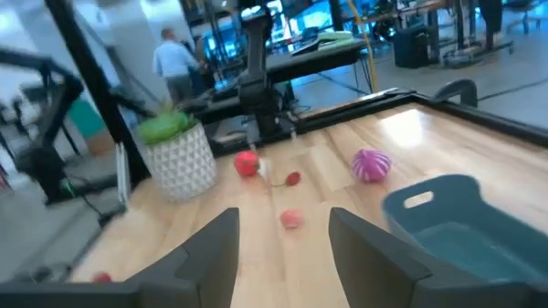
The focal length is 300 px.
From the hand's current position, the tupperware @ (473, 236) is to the right.
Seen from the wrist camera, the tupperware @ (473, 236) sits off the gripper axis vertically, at 0.118 m down.
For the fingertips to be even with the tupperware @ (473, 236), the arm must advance 0.163 m.
